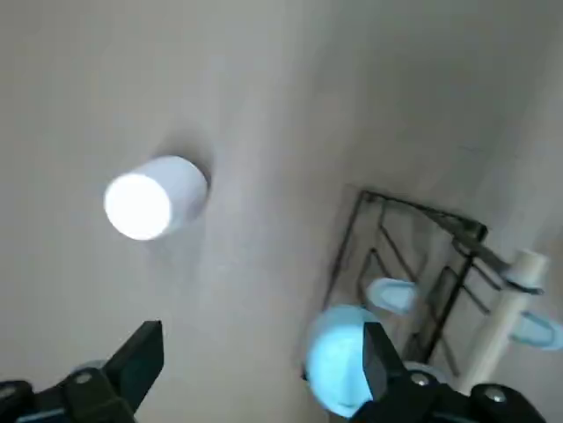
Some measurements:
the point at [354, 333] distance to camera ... 0.218 m.
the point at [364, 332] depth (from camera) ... 0.133 m.
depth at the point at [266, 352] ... 0.398 m.
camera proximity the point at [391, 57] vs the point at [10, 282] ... The point at [391, 57].
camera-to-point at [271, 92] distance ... 0.331 m.
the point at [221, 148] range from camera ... 0.347 m.
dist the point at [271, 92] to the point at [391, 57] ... 0.117 m.
